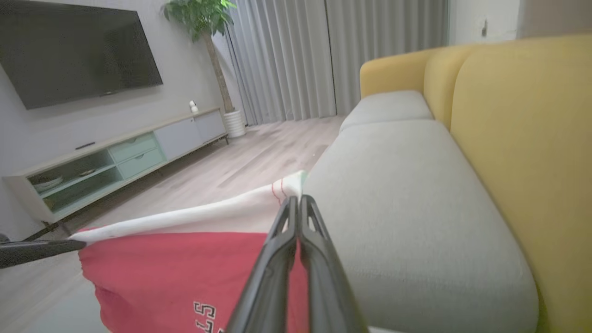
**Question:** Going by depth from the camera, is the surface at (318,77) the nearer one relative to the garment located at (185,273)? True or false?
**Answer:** False

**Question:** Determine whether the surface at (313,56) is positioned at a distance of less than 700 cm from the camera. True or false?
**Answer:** True

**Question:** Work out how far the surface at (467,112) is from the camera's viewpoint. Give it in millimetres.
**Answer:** 882 mm

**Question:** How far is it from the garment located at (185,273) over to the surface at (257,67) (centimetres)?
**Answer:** 397.9 cm

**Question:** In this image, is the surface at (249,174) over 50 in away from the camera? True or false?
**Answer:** True

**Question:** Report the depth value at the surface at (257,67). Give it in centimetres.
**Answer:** 359.2 cm

